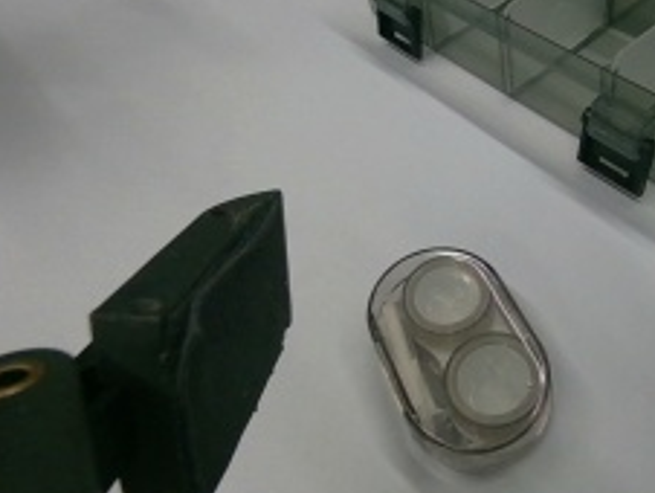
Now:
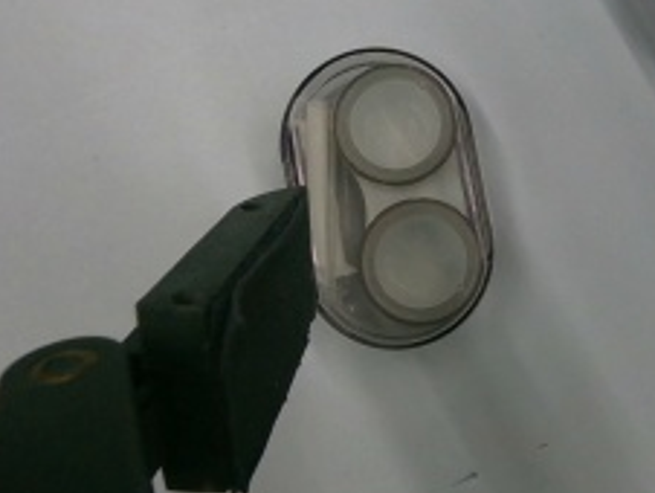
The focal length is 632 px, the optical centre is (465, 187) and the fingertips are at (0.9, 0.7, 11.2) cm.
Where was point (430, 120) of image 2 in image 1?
[470, 286]
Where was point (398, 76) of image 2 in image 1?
[439, 266]
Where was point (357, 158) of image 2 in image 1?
[426, 323]
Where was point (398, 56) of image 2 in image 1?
[434, 252]
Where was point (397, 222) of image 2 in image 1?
[466, 357]
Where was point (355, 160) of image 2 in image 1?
[424, 326]
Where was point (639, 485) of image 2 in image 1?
out of view
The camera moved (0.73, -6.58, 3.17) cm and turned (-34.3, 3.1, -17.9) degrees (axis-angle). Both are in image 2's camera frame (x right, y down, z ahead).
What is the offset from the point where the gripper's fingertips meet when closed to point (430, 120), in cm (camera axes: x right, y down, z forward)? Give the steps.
Same point in image 1: (470, 286)
Lens distortion: small
Corrected for the turn = (470, 286) rotated by (34.3, -3.1, 17.9) degrees = (465, -116)
Shift in y = -116 - 120 = -236 px
Pixels from centre = -116 - 187 = -303 px
Depth = (focal length * move down - pixels from centre * move ahead) / shift = (632 * (-6.58) - (-303) * 3.17) / (-236) = (-4158.56 - (-960.51)) / (-236) = -3198.05 / (-236) = 13.6 cm
Right of the camera = (x - centre x) * depth / focal length = (430 - 465) * 13.6 / 632 = -0.8 cm
Down from the camera = (y - centre y) * depth / focal length = (120 - 187) * 13.6 / 632 = -1.4 cm
From the fingertips = (right, down, depth) - fingertips = (-0.8, -1.4, 13.6) - (0.9, 0.7, 11.2) = (-1.7, -2.1, 2.4) cm
Between the fingers? no
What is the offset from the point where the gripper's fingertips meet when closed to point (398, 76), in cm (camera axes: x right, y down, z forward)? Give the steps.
Same point in image 1: (439, 266)
Lens distortion: small
Corrected for the turn = (439, 266) rotated by (34.3, -3.1, 17.9) degrees = (438, -151)
Shift in y = -151 - 76 = -227 px
Pixels from centre = -151 - 187 = -338 px
Depth = (focal length * move down - pixels from centre * move ahead) / shift = (632 * (-6.58) - (-338) * 3.17) / (-227) = (-4158.56 - (-1071.46)) / (-227) = -3087.1 / (-227) = 13.6 cm
Right of the camera = (x - centre x) * depth / focal length = (398 - 465) * 13.6 / 632 = -1.4 cm
Down from the camera = (y - centre y) * depth / focal length = (76 - 187) * 13.6 / 632 = -2.4 cm
From the fingertips = (right, down, depth) - fingertips = (-1.4, -2.4, 13.6) - (0.9, 0.7, 11.2) = (-2.3, -3.1, 2.4) cm
Between the fingers? no
